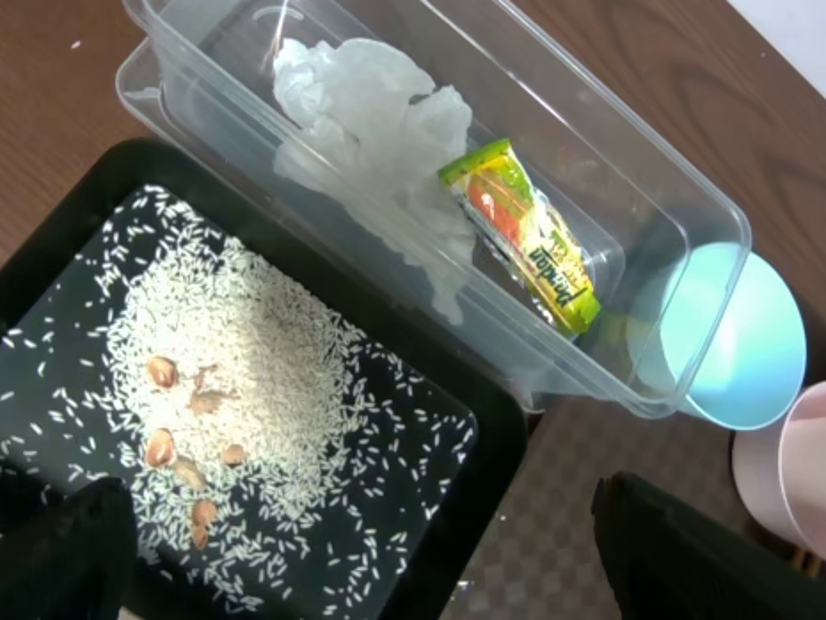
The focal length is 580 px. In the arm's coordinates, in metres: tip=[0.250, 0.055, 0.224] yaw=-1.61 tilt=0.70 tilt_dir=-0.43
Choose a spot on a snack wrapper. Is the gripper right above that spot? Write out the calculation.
Snack wrapper: at (521, 226)
Going straight down, the gripper lands at: (227, 437)
Offset right in the image: about 0.171 m
Offset up in the image: about 0.130 m
Image right, in the arm's axes = (cos(yaw), sin(yaw)) = (cos(-1.61), sin(-1.61)) = (-0.039, -0.999)
Image up, in the arm's axes = (-sin(yaw), cos(yaw)) = (0.999, -0.039)
Move = offset right * image right + offset up * image up = 0.171 * (-0.039, -0.999) + 0.130 * (0.999, -0.039) = (0.123, -0.176) m
New position = tip + move = (0.250, 0.055) + (0.123, -0.176) = (0.373, -0.121) m
Distance to move = sqrt(0.123^2 + (-0.176)^2) = 0.215 m
Lined up (within 0.02 m)? 0.215 >= 0.02, so no
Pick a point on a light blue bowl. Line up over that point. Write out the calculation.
Light blue bowl: at (754, 365)
Going straight down, the gripper lands at: (227, 437)
Offset right in the image: about 0.352 m
Offset up in the image: about 0.049 m
Image right, in the arm's axes = (cos(yaw), sin(yaw)) = (cos(-1.61), sin(-1.61)) = (-0.039, -0.999)
Image up, in the arm's axes = (-sin(yaw), cos(yaw)) = (0.999, -0.039)
Move = offset right * image right + offset up * image up = 0.352 * (-0.039, -0.999) + 0.049 * (0.999, -0.039) = (0.035, -0.354) m
New position = tip + move = (0.250, 0.055) + (0.035, -0.354) = (0.285, -0.299) m
Distance to move = sqrt(0.035^2 + (-0.354)^2) = 0.356 m
Lined up before the move (within 0.02 m)? 0.356 >= 0.02, so no
